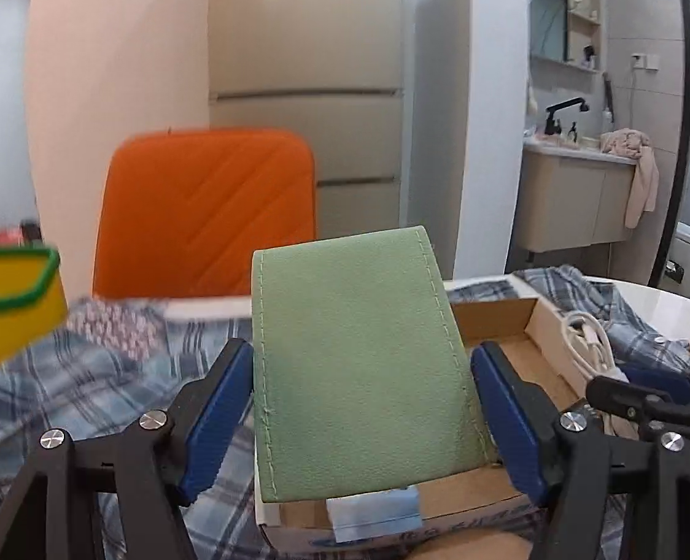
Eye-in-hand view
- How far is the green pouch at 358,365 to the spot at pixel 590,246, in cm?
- ~231.2 cm
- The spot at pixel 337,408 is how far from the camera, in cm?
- ~11.0 cm
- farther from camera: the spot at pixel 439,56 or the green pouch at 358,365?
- the spot at pixel 439,56
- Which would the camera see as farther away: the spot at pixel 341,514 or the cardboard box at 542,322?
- the cardboard box at 542,322
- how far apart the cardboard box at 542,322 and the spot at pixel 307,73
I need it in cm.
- ~82.9 cm
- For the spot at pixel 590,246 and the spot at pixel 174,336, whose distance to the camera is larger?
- the spot at pixel 590,246
